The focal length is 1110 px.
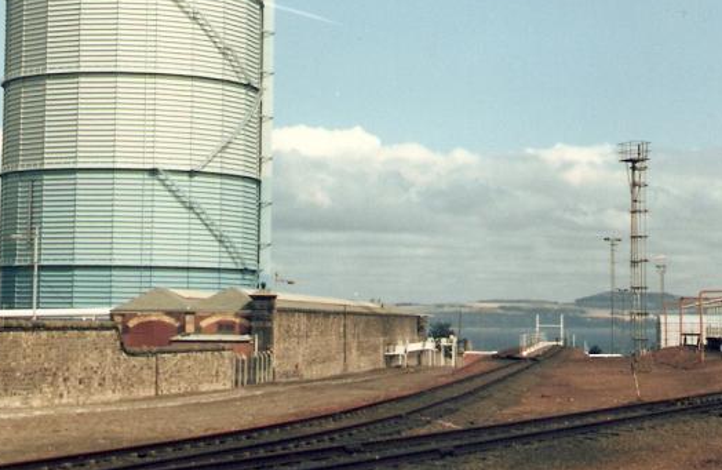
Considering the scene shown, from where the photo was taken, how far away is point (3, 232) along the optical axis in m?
56.2

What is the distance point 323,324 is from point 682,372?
1617cm

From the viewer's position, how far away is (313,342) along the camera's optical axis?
49.1 meters

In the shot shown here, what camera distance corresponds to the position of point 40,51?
2143 inches

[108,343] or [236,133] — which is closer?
[108,343]

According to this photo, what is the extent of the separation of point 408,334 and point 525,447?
56254 mm

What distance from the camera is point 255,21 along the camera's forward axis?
58178mm

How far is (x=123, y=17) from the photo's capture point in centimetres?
5351

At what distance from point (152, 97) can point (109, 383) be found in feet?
76.5

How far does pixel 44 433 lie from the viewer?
24146mm

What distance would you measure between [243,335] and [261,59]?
19819 mm

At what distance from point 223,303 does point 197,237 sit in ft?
23.3

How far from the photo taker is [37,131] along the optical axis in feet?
178

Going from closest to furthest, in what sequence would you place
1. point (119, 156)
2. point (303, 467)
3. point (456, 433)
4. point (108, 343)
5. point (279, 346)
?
point (303, 467) → point (456, 433) → point (108, 343) → point (279, 346) → point (119, 156)

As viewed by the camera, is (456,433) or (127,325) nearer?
(456,433)

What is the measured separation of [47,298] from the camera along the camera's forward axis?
54151mm

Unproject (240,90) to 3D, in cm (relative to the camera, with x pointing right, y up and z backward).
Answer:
(-608, 731, -5638)

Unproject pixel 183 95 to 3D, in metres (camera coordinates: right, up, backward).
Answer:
(-8.54, 6.73, -54.09)

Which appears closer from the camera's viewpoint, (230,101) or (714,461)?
(714,461)

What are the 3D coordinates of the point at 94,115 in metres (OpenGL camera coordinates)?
(-12.59, 5.68, -53.22)

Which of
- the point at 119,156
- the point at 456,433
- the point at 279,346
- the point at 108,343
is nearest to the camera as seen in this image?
the point at 456,433

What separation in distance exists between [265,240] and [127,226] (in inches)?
355

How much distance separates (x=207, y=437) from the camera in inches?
799
